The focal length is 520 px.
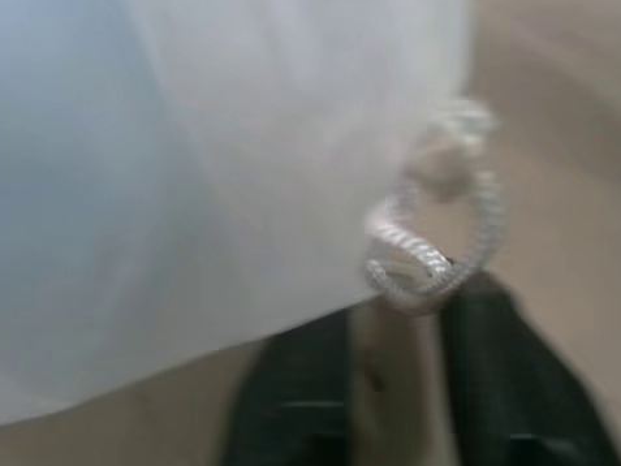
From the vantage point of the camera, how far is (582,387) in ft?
0.21

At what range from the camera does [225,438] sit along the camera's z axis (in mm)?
70

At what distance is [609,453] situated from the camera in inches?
2.33

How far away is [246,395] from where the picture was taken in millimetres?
67
